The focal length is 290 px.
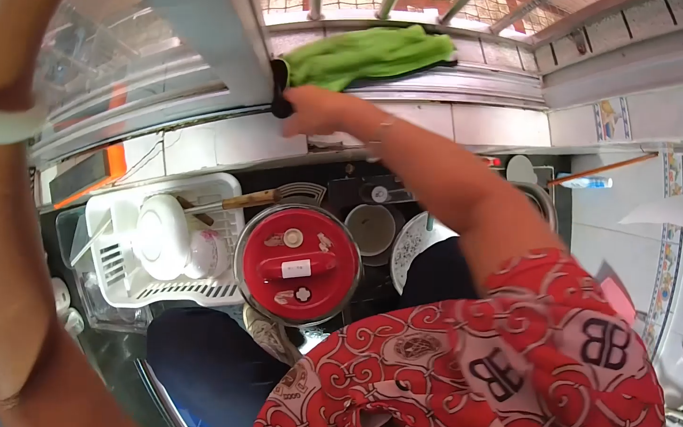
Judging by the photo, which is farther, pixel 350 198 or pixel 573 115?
pixel 350 198

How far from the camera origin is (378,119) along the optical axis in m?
0.303

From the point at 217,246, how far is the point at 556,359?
0.629 metres

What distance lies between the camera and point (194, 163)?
0.410m

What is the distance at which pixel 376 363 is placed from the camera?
272mm

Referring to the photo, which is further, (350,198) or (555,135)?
(350,198)

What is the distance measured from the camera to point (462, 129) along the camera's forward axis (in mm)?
456

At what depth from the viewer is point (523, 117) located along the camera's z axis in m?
0.464

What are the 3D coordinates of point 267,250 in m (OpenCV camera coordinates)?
(-0.105, 0.051, 0.401)

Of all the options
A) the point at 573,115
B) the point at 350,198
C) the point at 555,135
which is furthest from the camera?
the point at 350,198

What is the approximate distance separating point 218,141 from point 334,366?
353mm

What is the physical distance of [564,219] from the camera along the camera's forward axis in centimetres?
77.0

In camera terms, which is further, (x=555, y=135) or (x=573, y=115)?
(x=555, y=135)

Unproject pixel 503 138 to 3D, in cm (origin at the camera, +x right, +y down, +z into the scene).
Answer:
(29.8, -14.1, 46.7)

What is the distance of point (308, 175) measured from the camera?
4.795 feet

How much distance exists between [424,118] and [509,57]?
264 mm

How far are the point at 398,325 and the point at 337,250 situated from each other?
13.9cm

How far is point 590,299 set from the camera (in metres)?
0.146

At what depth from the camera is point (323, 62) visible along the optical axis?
1.298ft

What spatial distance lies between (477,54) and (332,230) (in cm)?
42.6

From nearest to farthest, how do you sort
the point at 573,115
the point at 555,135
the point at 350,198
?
1. the point at 573,115
2. the point at 555,135
3. the point at 350,198

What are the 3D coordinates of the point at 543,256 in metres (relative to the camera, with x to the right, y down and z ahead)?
(0.159, 0.035, 0.188)

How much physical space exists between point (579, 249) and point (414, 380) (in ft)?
3.067
